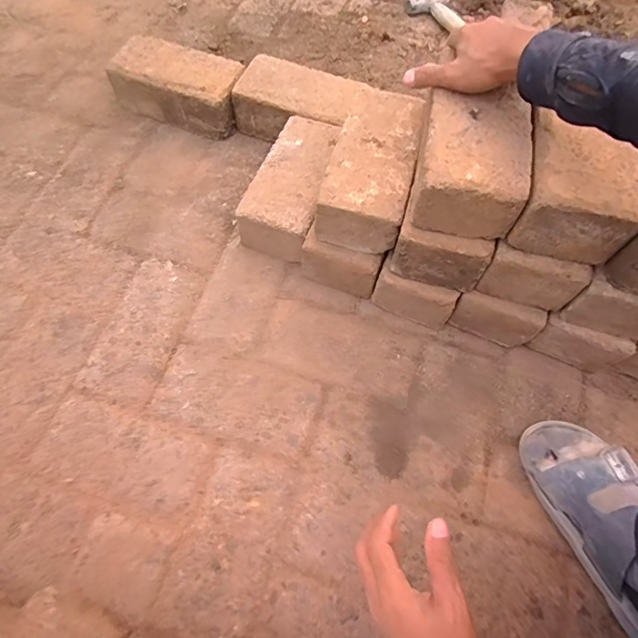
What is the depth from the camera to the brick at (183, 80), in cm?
74.5
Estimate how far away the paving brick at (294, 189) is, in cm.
65.7
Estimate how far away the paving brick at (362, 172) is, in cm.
56.7
